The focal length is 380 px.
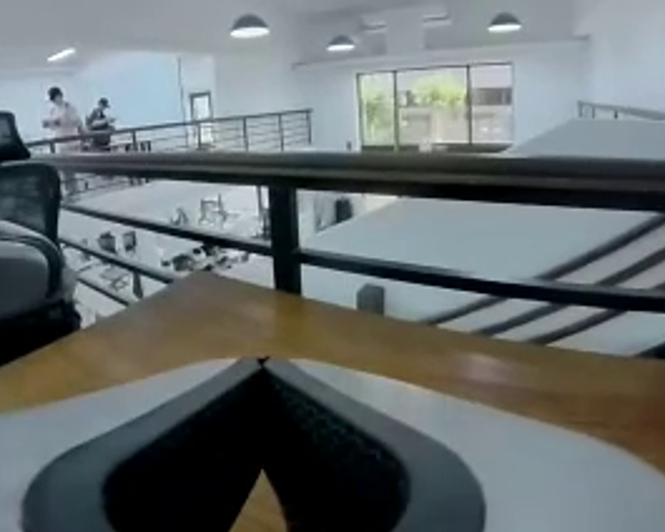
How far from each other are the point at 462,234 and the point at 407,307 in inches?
25.12

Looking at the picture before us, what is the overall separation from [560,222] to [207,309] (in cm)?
190.1

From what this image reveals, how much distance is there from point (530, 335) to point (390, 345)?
1.902m

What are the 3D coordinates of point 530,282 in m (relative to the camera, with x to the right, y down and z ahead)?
(0.376, 0.041, 0.714)

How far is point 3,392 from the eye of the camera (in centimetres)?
48.1

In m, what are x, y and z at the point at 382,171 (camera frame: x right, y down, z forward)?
(0.099, -0.176, 0.714)

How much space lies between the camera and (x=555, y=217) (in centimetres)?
194.0

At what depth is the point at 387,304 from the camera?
104.14 inches

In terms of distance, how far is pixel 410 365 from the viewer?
62.0 cm

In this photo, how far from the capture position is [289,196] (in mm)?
846

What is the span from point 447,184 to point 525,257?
5.430 feet

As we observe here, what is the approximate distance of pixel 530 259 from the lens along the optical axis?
2.072 meters

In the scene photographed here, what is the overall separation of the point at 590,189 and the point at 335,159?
0.468m

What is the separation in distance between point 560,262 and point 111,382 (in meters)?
2.161

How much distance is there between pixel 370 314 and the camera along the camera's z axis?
30.11 inches

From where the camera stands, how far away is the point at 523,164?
61.6 centimetres

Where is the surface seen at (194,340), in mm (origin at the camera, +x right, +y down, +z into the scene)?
(-247, 143, 674)

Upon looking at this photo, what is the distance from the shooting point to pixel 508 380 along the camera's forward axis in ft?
1.886
